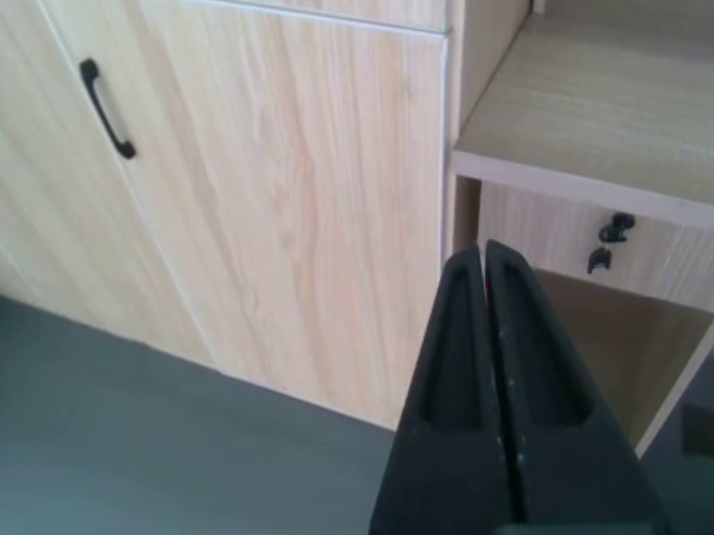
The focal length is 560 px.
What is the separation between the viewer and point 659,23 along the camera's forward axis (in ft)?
2.119

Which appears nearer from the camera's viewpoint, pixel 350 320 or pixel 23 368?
pixel 350 320

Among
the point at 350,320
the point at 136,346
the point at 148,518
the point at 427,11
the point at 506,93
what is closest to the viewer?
the point at 427,11

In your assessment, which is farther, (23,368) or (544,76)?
(23,368)

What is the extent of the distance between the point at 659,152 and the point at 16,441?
1114 millimetres

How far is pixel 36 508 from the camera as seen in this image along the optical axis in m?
0.976

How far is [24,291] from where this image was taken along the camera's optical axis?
1.120 metres

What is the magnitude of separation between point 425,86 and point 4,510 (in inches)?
38.10

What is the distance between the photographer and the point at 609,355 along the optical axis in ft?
3.065

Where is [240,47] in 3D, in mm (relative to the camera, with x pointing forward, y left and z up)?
(533, 100, 198)

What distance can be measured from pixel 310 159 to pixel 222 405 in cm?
61.6

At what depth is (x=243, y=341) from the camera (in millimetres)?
928

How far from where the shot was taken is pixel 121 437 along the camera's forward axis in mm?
1037

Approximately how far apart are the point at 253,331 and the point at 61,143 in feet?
1.159

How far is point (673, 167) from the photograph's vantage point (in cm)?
47.7

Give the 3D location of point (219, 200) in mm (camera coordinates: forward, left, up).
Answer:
(698, 155, 78)

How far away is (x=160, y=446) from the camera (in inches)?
40.08

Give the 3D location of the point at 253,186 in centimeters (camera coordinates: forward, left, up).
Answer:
(65.7, 10.9, 9.0)

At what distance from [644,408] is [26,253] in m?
1.005

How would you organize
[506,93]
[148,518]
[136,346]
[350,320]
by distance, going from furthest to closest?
1. [136,346]
2. [148,518]
3. [350,320]
4. [506,93]

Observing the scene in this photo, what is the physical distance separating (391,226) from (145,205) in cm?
34.3

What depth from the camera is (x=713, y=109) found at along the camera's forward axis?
0.530 meters
